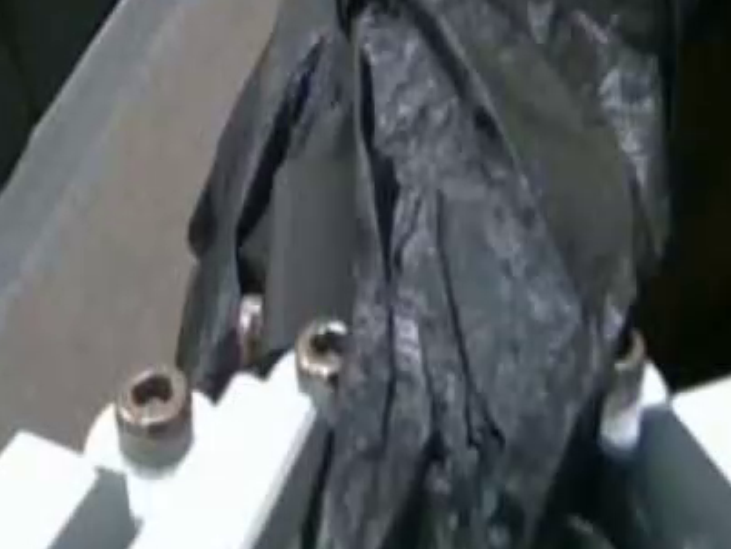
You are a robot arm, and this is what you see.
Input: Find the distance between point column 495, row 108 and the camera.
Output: 9.9 cm
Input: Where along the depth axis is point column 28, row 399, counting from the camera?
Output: 47.9 cm
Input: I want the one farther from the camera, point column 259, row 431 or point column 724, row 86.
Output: point column 724, row 86
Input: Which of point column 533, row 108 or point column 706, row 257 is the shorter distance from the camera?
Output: point column 533, row 108
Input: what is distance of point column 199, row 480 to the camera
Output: 8.4 cm
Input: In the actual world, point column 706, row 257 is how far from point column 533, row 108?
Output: 11.8 cm
